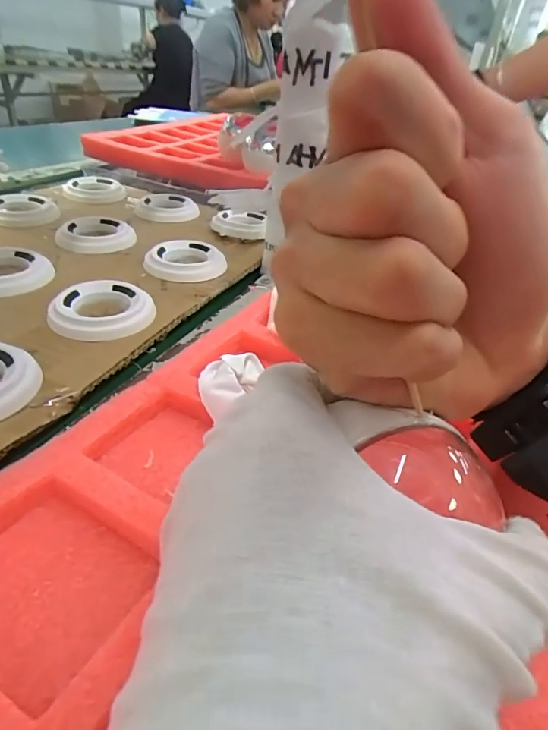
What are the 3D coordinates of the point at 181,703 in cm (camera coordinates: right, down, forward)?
(-1.5, 5.5, 7.2)

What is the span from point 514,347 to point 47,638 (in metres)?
0.172

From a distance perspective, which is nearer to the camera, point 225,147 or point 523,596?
point 523,596

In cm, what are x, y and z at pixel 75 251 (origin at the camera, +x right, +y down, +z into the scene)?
(-18.0, -10.3, 40.2)

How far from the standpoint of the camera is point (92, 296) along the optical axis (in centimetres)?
33.0

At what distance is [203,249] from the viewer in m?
0.415

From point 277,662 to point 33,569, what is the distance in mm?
121

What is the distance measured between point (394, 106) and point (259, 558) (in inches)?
3.83

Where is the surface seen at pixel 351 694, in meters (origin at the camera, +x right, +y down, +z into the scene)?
(0.013, 0.054, 0.072)

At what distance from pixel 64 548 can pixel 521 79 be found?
84.4 cm

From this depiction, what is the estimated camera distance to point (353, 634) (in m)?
0.079

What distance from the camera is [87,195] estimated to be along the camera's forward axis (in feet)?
1.711

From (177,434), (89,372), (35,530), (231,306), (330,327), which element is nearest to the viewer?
(330,327)

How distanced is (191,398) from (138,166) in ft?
1.708

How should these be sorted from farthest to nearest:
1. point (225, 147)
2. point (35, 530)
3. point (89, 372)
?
point (225, 147), point (89, 372), point (35, 530)

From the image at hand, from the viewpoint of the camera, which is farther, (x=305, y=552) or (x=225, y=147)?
(x=225, y=147)

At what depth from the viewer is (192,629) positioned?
0.081 meters

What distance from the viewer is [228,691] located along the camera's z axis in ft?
0.232

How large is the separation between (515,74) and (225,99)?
1259mm

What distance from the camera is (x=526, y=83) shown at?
0.674 metres

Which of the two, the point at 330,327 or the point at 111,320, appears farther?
the point at 111,320

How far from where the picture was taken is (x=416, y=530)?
9.8cm

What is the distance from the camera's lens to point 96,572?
16.0cm
